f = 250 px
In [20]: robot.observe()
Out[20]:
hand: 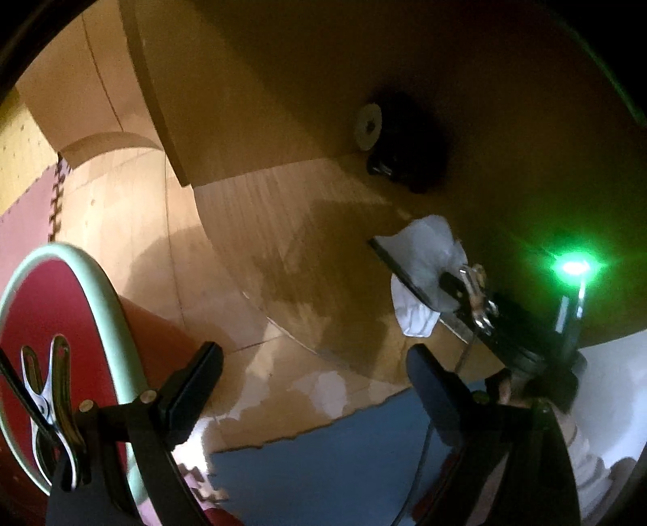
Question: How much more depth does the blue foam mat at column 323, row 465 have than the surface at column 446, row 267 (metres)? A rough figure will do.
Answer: Close to 0.07 m.

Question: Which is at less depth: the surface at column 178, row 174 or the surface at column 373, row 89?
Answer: The surface at column 373, row 89, it seems.

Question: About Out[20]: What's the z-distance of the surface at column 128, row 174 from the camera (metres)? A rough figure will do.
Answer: Roughly 0.42 m from the viewpoint.

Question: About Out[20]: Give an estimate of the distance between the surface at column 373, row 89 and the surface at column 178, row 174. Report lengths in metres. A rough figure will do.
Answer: Estimated: 0.27 m.

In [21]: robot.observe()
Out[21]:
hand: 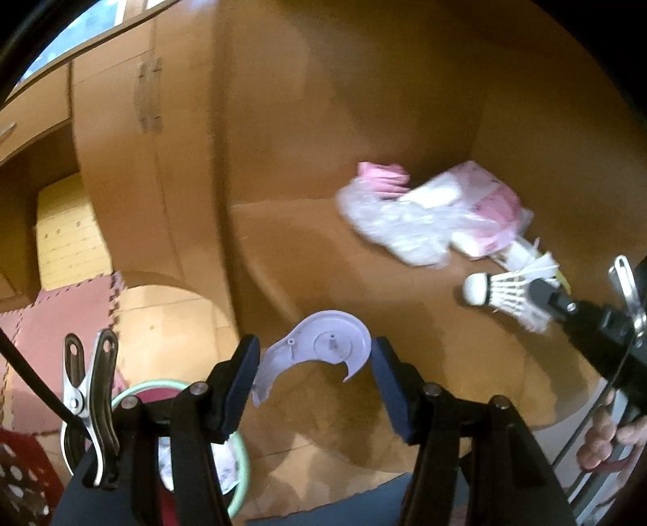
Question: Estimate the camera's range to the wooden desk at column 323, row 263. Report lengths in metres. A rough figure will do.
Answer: It's about 0.23 m away.

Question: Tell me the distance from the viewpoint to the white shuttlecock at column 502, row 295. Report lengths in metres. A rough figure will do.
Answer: Maybe 0.17 m.

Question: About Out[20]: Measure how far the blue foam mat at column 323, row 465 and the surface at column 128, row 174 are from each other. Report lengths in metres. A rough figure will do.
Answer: Estimated: 0.70 m.

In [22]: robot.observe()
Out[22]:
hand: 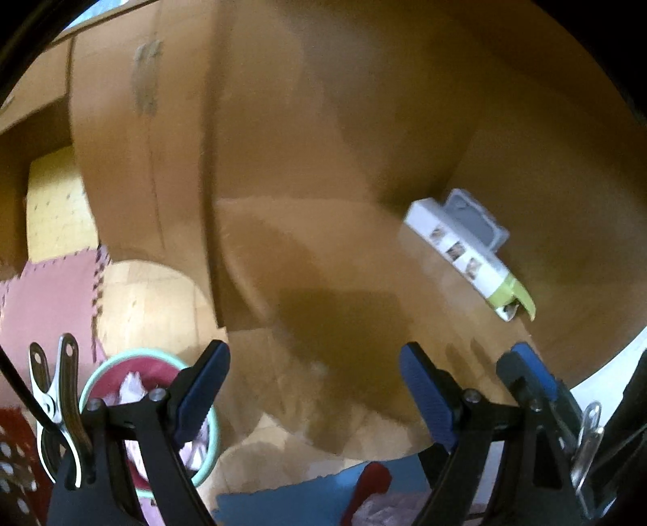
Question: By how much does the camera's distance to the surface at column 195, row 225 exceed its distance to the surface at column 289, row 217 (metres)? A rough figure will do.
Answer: Depth difference is 0.15 m.

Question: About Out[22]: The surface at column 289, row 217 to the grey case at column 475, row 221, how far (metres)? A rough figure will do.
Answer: Close to 0.28 m.

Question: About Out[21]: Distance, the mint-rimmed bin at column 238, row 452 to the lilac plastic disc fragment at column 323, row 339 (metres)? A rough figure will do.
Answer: Somewhere around 0.25 m.

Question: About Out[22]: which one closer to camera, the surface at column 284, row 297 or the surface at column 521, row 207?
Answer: Closer: the surface at column 284, row 297

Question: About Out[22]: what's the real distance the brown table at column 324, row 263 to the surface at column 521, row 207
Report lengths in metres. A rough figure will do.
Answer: It's about 0.31 m.

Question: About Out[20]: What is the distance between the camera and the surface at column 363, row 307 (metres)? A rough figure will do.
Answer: About 0.26 m from the camera.

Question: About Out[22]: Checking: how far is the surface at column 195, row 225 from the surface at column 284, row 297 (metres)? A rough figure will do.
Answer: Around 0.33 m, point to point.

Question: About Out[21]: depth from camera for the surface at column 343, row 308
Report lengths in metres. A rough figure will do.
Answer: Its depth is about 0.19 m.

